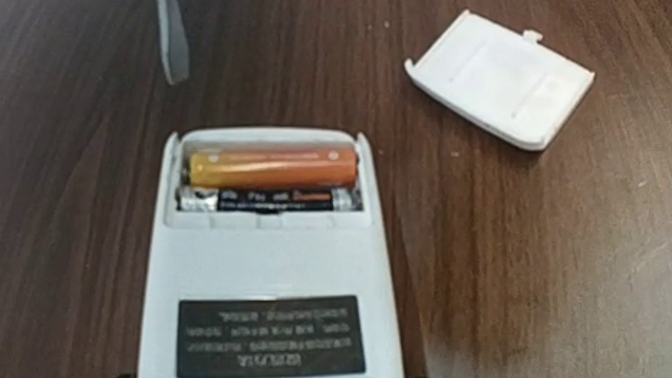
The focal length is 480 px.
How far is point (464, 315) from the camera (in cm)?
10.5
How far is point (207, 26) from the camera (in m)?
0.212
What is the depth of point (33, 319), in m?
0.170
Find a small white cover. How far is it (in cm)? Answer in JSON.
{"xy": [493, 74], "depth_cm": 13.0}
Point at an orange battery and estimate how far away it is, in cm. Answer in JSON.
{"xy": [229, 167], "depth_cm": 11.8}
